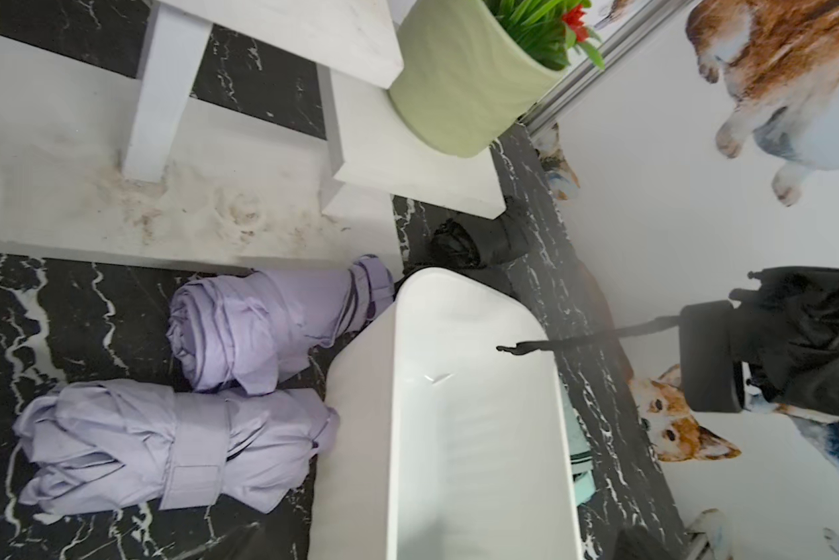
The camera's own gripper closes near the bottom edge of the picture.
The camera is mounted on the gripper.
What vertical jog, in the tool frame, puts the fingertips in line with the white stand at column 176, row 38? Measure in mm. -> up by 97
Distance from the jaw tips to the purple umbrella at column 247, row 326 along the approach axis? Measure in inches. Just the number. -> 7.8
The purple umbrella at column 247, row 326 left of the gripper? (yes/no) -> yes
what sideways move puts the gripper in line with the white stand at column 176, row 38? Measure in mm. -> left by 143
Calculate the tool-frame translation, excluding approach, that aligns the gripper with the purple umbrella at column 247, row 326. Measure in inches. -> left by 5.2, down by 2.5
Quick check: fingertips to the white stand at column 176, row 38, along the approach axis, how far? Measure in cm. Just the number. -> 21.0
